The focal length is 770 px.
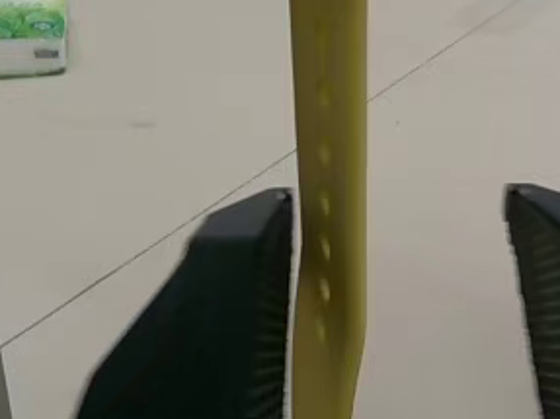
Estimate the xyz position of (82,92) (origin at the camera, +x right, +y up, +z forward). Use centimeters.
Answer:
(-10.7, 6.4, 42.2)

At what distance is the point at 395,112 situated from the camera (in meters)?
0.401

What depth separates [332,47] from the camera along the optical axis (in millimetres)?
82

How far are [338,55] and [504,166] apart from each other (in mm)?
287

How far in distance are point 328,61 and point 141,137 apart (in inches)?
12.10

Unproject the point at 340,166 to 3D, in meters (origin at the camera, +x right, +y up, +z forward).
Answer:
(0.007, 0.005, 0.087)

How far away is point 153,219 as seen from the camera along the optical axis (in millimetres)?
320

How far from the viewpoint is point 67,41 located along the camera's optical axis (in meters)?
0.465

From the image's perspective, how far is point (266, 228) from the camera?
9.7 cm

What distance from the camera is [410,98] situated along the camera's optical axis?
41.5 centimetres

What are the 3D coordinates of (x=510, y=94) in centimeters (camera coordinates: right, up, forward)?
(12.8, 6.4, 41.9)

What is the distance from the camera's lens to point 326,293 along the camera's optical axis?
9.7 cm

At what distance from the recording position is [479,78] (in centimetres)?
43.5

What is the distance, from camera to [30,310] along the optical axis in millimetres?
275
